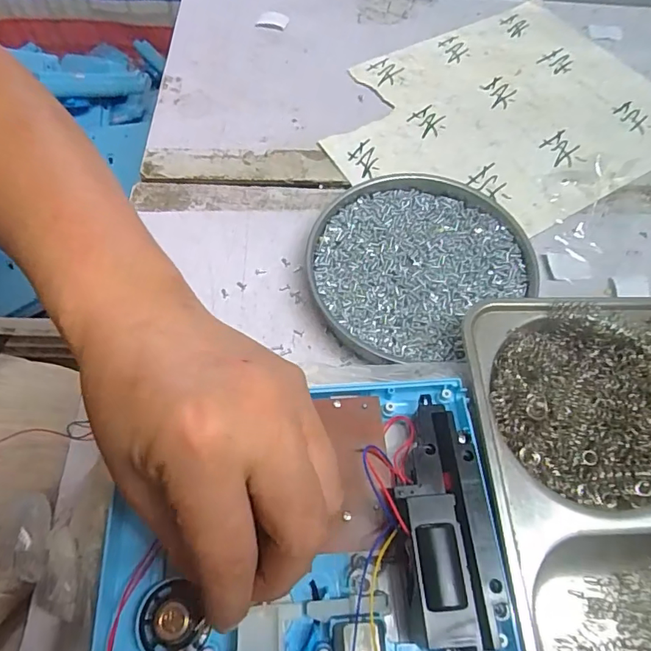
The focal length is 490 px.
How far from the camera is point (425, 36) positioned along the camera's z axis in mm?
438

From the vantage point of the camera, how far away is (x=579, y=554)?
231 millimetres

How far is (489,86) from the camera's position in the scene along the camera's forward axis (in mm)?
401

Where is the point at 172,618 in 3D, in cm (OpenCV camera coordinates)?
(-5.9, 11.4, 18.9)

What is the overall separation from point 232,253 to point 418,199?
0.131 m

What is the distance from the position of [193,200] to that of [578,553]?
31.1 centimetres

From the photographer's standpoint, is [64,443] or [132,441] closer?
[132,441]

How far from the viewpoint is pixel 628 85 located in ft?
1.332

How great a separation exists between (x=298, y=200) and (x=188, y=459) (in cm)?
23.9

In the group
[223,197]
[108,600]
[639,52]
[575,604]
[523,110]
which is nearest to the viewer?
[108,600]

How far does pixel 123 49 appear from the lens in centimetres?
106.3

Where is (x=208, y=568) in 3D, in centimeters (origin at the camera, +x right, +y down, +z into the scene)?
(-3.6, 7.5, 15.0)

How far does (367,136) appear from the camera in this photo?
1.203ft

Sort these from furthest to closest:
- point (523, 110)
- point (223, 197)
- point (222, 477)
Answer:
point (523, 110) → point (223, 197) → point (222, 477)

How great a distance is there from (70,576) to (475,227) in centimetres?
29.1

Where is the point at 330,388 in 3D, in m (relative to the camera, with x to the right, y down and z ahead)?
(0.002, 0.031, 0.236)

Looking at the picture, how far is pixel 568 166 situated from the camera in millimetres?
360

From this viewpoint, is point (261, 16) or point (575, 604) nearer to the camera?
point (575, 604)

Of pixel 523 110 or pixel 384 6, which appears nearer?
pixel 523 110

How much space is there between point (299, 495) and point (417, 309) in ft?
0.540

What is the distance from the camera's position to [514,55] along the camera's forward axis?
16.71 inches

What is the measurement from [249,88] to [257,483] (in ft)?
1.121

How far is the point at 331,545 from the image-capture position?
20.8 cm
